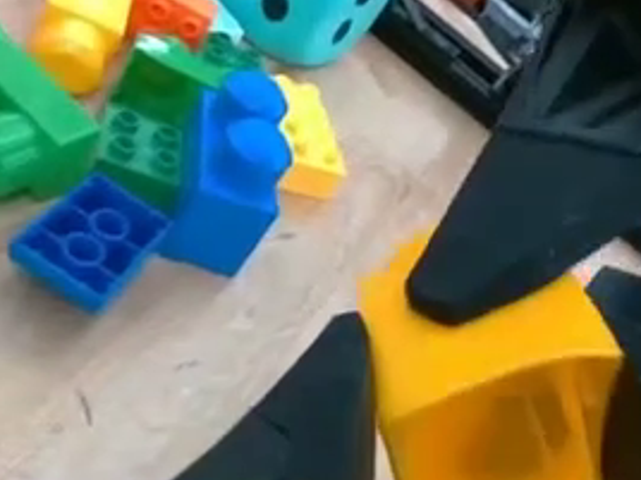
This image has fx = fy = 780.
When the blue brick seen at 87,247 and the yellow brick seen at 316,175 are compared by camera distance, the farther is the yellow brick.
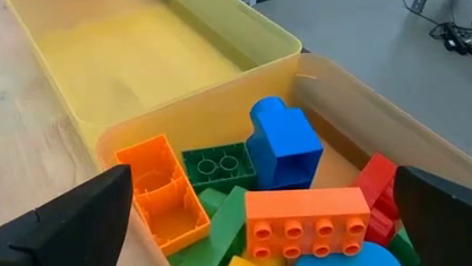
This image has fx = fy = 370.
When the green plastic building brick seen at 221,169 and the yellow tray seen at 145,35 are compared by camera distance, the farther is the yellow tray.
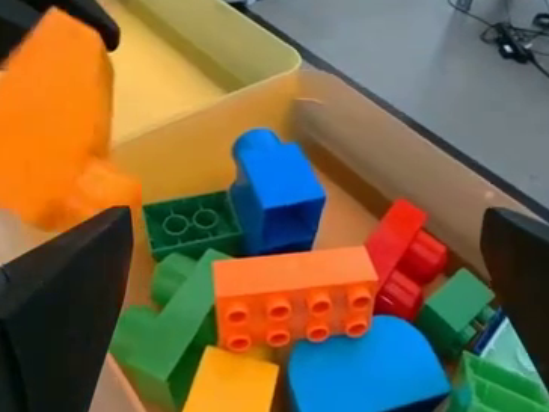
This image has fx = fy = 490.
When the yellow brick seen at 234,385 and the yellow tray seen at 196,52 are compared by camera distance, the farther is the yellow tray.
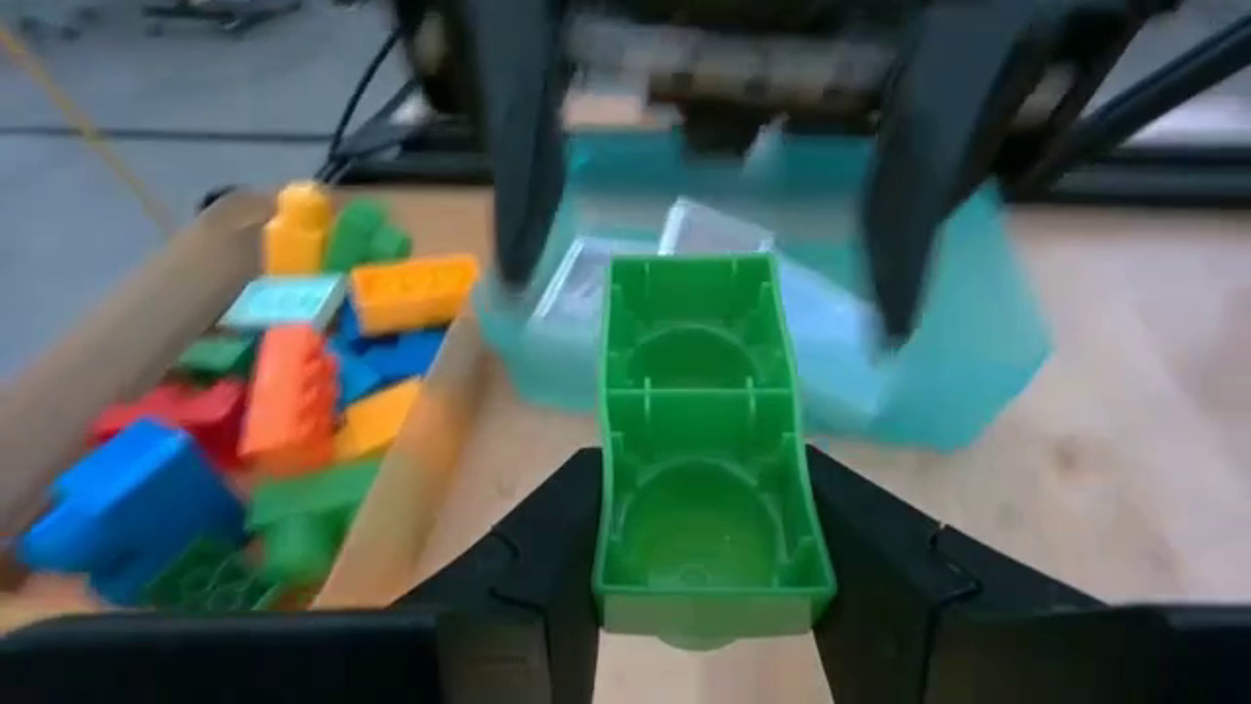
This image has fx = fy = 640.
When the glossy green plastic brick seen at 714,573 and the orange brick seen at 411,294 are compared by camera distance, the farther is the orange brick.
